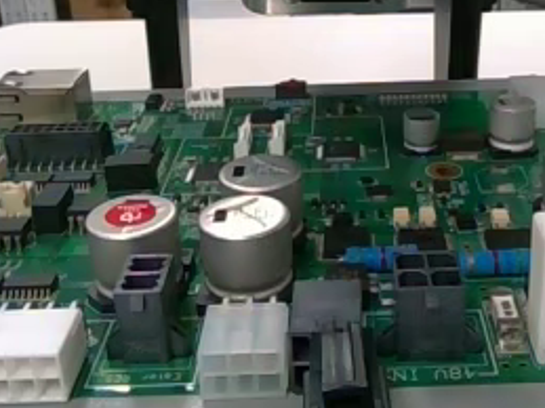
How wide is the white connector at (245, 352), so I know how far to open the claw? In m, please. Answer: 0.016 meters
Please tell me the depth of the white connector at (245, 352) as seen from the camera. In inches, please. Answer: 5.4 inches
